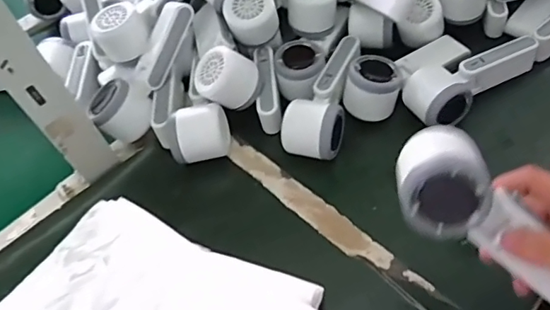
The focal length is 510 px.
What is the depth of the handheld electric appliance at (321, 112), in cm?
56.7
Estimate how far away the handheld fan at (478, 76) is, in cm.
57.0
